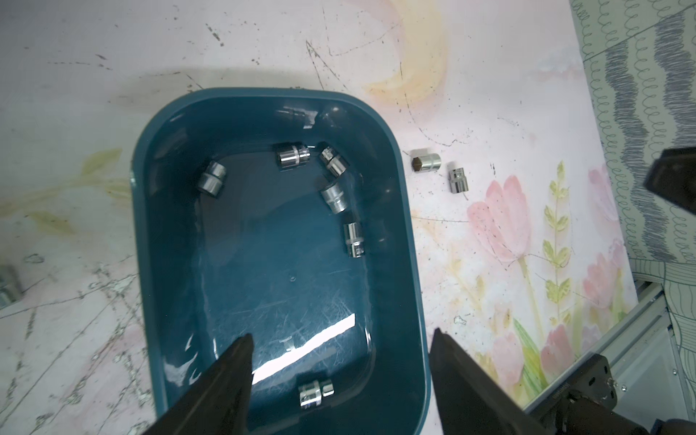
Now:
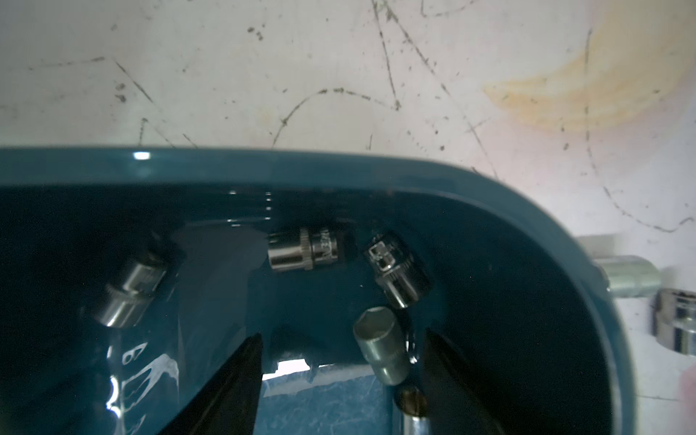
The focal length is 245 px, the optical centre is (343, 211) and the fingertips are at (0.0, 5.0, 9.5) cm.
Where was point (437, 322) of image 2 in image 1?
[356, 186]
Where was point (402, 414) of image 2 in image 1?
[347, 225]
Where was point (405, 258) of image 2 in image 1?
[337, 154]
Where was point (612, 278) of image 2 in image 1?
[423, 161]
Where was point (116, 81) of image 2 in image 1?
[187, 83]
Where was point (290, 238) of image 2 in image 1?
[287, 147]
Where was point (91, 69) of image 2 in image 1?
[173, 77]
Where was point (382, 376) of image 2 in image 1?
[336, 207]
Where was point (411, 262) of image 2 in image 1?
[340, 156]
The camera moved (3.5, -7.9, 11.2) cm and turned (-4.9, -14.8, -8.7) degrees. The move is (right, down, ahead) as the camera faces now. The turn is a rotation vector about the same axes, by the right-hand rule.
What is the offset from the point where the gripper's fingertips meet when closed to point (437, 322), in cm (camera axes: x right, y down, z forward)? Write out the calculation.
In image 1: (356, 186)
Lens distortion: small
Corrected for the turn = (356, 186) rotated by (4.9, 14.8, 8.7) degrees = (428, 170)
Parallax in y = 170 − 322 = -152 px
Pixels from centre = 170 − 211 = -41 px
Depth = (focal length × move down − pixels from centre × move ahead) / parallax = (245 × (-7.9) − (-41) × 11.2) / (-152) = (-1935.5 − (-459.2)) / (-152) = -1476.3 / (-152) = 9.7 cm
Right of the camera ≈ 3.8 cm
Down from the camera ≈ 4.1 cm
From the fingertips = (right, down, depth) − fingertips = (3.8, 4.1, 9.7) − (0.0, 5.0, 9.5) = (3.8, -0.9, 0.2) cm
Between the fingers? maybe
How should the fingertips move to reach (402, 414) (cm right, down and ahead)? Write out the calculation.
In image 1: (347, 225)
Lens distortion: small
Corrected for the turn = (347, 225) rotated by (4.9, 14.8, 8.7) degrees = (411, 210)
Parallax in y = 210 − 414 = -204 px
Pixels from centre = 210 − 211 = -1 px
Depth = (focal length × move down − pixels from centre × move ahead) / parallax = (245 × (-7.9) − (-1) × 11.2) / (-204) = (-1935.5 − (-11.2)) / (-204) = -1924.3 / (-204) = 9.4 cm
Right of the camera ≈ 2.3 cm
Down from the camera ≈ 7.4 cm
From the fingertips = (right, down, depth) − fingertips = (2.3, 7.4, 9.4) − (0.0, 5.0, 9.5) = (2.3, 2.4, -0.1) cm
Between the fingers? no
